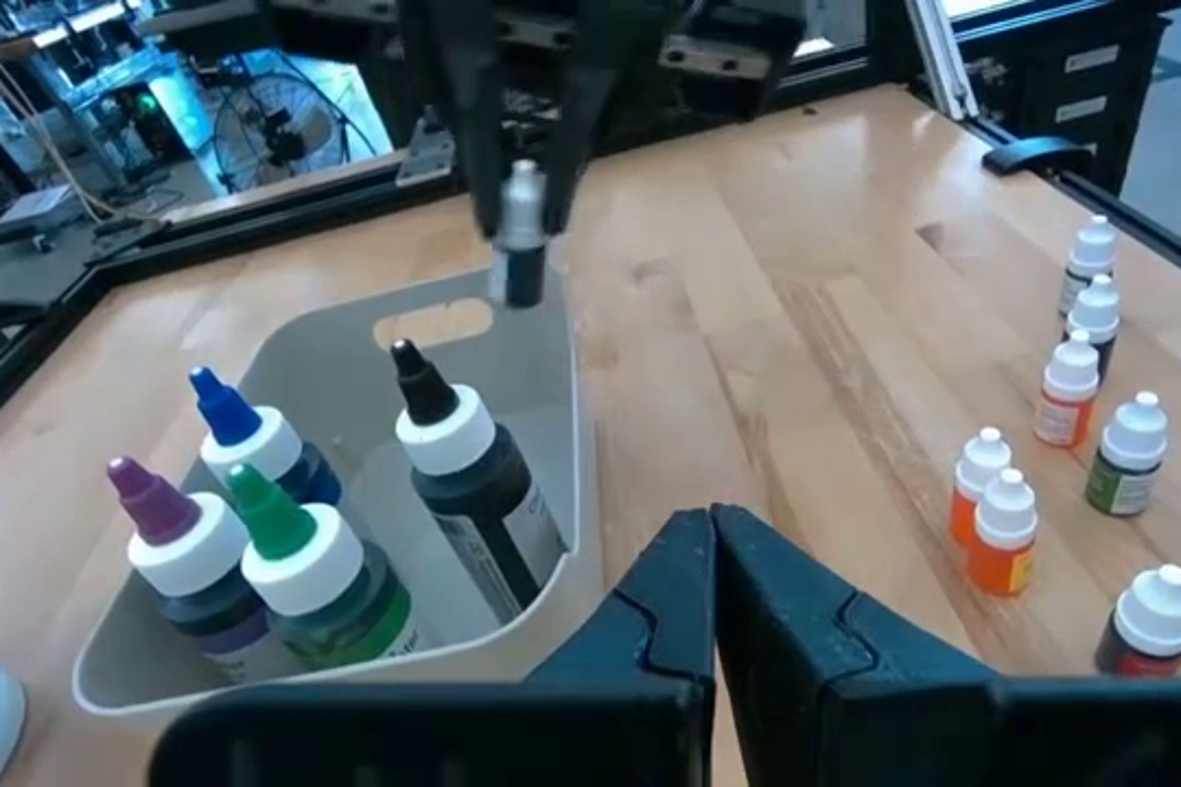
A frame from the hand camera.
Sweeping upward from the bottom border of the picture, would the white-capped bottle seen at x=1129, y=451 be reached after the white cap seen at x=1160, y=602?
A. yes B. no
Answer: A
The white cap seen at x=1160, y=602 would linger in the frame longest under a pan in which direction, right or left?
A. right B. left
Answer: A
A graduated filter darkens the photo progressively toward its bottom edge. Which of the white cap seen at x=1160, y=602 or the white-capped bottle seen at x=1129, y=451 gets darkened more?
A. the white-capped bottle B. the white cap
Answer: B
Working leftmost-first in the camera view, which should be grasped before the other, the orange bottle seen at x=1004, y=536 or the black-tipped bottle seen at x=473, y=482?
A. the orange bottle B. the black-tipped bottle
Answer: B
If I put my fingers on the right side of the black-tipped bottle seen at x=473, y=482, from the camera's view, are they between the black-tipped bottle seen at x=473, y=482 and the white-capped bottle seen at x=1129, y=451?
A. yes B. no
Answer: A
